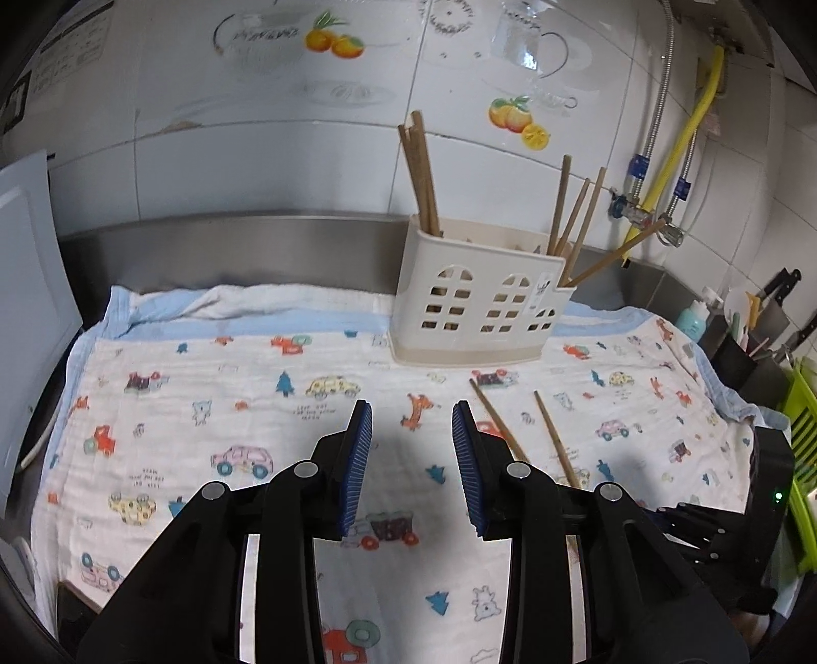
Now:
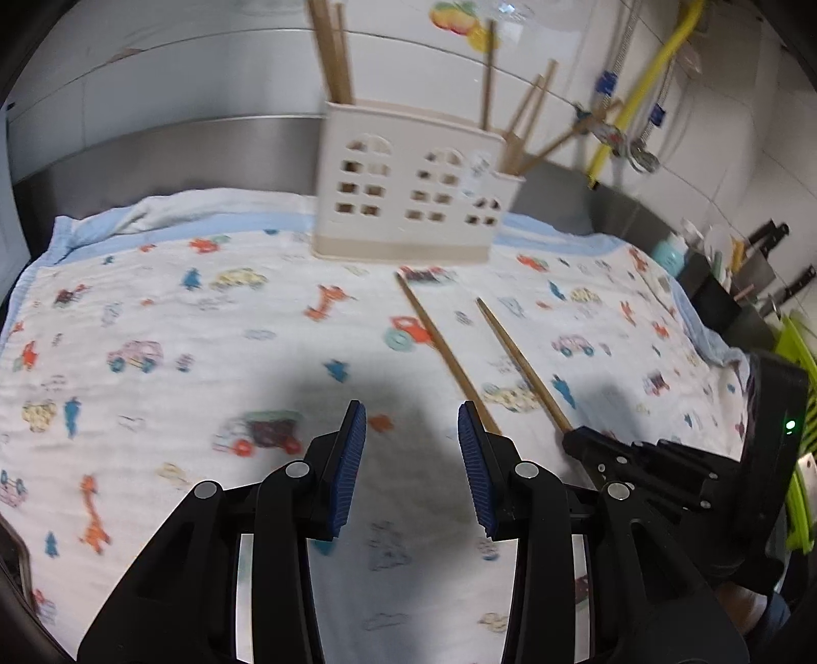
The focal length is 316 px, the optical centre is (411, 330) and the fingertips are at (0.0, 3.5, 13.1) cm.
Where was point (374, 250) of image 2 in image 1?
[450, 357]
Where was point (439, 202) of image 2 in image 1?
[509, 317]
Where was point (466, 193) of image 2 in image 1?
[531, 307]
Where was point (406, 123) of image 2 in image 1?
[489, 255]
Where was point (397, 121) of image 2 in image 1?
[481, 253]
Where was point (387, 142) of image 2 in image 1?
[470, 271]
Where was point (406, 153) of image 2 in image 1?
[486, 280]
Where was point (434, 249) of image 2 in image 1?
[500, 353]
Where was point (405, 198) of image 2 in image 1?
[482, 317]
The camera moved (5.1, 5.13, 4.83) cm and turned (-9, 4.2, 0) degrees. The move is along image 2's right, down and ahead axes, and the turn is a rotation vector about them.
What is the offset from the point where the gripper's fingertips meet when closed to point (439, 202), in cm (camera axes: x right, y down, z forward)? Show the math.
Same point in image 1: (509, 317)
Lens distortion: too large to triangulate
Depth ≈ 26.4 cm
Right of the camera ≈ 2.5 cm
Down from the camera ≈ -11.4 cm
From the fingertips = (right, down, depth) − fingertips = (2.5, -11.4, 26.4) − (0.0, 3.5, 13.1) = (2.5, -14.9, 13.3) cm
Between the fingers? no
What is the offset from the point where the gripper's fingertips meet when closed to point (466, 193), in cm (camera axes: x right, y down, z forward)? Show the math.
Same point in image 1: (531, 307)
Lens distortion: too large to triangulate
Depth ≈ 26.3 cm
Right of the camera ≈ 4.9 cm
Down from the camera ≈ -12.4 cm
From the fingertips = (right, down, depth) − fingertips = (4.9, -12.4, 26.3) − (0.0, 3.5, 13.1) = (4.9, -15.9, 13.2) cm
Between the fingers? no
